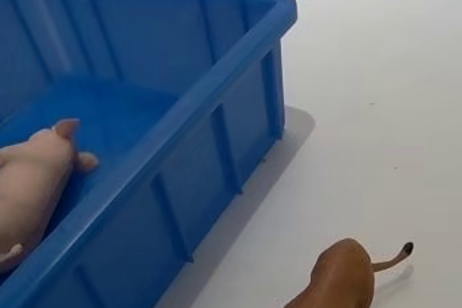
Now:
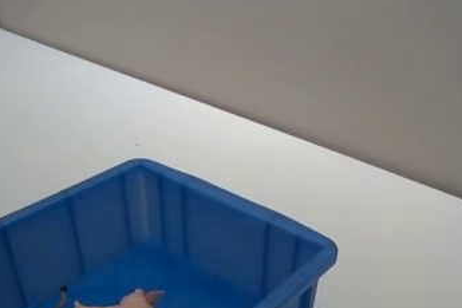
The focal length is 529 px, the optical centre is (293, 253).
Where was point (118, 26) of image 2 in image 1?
out of view
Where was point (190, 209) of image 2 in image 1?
[105, 9]
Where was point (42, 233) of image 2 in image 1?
out of view
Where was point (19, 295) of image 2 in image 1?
out of view
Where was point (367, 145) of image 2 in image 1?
out of view
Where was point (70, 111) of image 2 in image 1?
out of view
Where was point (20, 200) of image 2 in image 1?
out of view
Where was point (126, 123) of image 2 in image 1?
out of view
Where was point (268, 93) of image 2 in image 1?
out of view
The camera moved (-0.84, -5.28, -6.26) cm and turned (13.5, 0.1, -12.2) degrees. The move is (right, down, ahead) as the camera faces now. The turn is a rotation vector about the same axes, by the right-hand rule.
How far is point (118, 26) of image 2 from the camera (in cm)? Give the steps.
Match in image 1: out of view, so can't triangulate
Depth by eye ≈ 70.0 cm
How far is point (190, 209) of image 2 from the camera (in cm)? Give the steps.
Match in image 1: (105, 9)
Lens distortion: small
Corrected for the turn = (105, 9) rotated by (-13.5, -0.1, 12.2) degrees = (158, 116)
Disparity in y = 116 − 209 = -93 px
Pixels from centre = 116 − 253 = -137 px
Depth = (focal length × move down − pixels from centre × move ahead) / disparity = (529 × (-5.28) − (-137) × (-6.26)) / (-93) = (-2793.12 − 857.62) / (-93) = -3650.74 / (-93) = 39.3 cm
